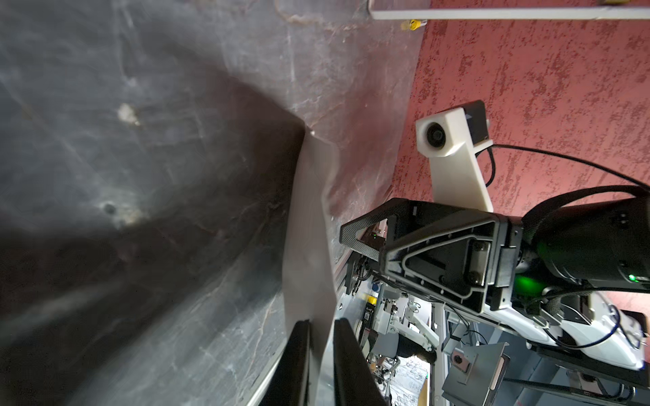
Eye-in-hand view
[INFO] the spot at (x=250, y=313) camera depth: 14.0 cm
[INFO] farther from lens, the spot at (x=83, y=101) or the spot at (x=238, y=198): the spot at (x=238, y=198)
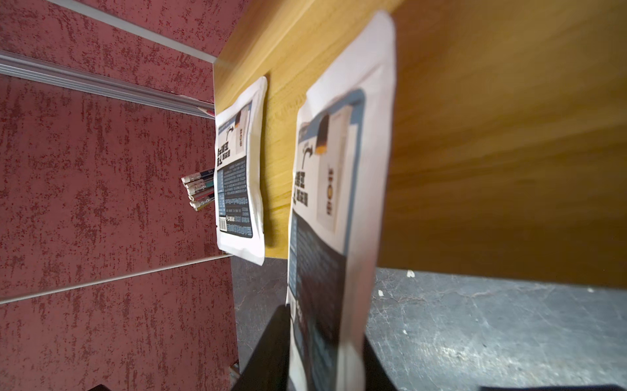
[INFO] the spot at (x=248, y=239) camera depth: 16.3 cm
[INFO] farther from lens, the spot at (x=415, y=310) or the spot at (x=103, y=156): the spot at (x=103, y=156)
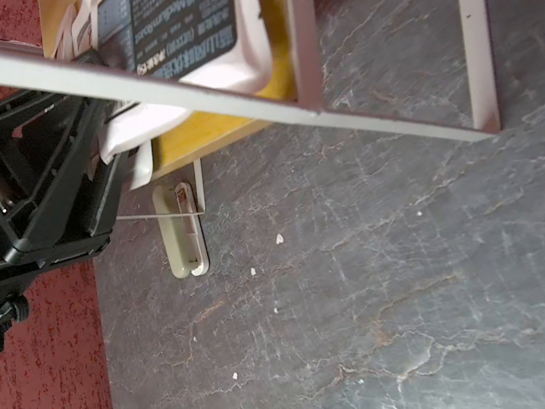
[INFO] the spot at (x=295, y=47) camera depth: 14.5 cm
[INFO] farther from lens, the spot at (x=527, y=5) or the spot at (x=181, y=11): the spot at (x=527, y=5)
